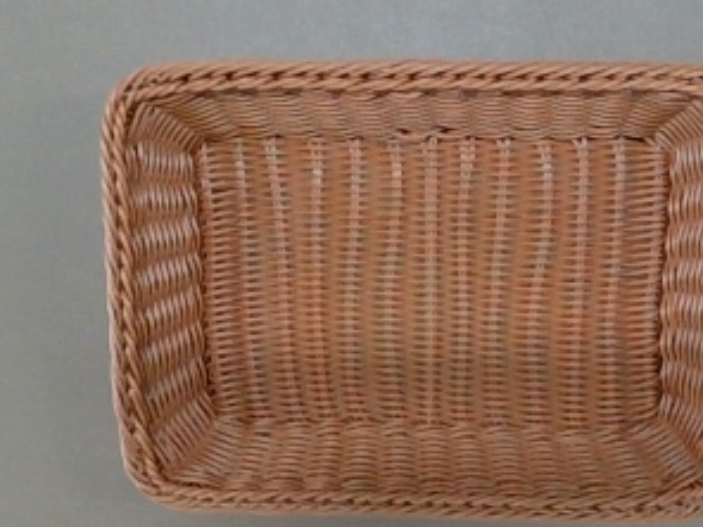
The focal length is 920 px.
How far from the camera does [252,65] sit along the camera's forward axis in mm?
486

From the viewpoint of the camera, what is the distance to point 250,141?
547mm

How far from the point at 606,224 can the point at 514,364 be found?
10.0cm

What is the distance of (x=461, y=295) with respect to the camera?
1.791 ft

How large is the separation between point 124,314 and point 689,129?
32.6 centimetres

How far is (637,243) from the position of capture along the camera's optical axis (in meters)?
0.53

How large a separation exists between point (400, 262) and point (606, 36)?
0.577ft

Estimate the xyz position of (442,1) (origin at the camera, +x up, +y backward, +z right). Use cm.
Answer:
(15.0, -52.8, 5.3)

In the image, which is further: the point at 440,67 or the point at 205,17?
the point at 205,17

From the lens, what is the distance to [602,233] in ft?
1.74

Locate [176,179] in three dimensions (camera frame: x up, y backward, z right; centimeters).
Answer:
(4.8, -54.0, -9.9)

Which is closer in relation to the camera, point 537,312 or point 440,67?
point 440,67

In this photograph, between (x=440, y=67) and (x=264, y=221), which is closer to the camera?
(x=440, y=67)

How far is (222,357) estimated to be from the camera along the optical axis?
0.57m

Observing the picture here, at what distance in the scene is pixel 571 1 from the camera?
1.705 feet

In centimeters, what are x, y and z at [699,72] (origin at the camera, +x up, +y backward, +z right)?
(9.7, -45.9, 17.7)

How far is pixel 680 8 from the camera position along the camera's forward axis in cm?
51.3

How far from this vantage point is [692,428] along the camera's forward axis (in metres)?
0.51

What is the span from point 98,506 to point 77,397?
72 millimetres

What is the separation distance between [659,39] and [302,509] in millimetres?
336

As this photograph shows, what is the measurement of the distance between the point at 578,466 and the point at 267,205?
0.784 feet
